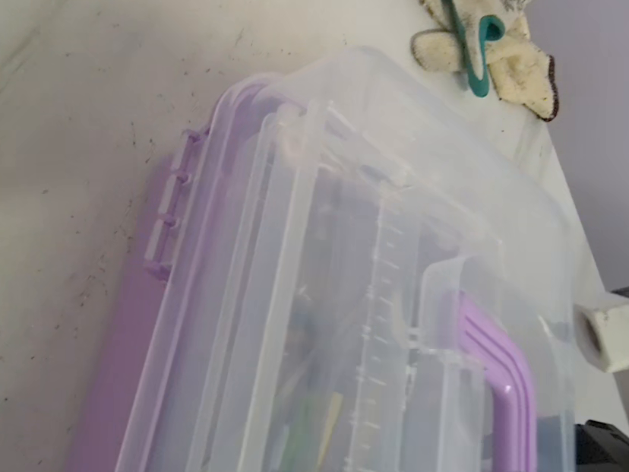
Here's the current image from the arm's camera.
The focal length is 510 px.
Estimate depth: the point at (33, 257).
Somewhere near 19.6 centimetres.
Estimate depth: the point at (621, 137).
Somewhere near 57.6 centimetres.
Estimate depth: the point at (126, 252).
Somewhere near 22.4 centimetres.
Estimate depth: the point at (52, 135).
Somewhere near 20.8 centimetres.
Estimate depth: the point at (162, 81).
Somewhere near 24.9 centimetres.
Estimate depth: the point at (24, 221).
Somewhere near 19.6 centimetres.
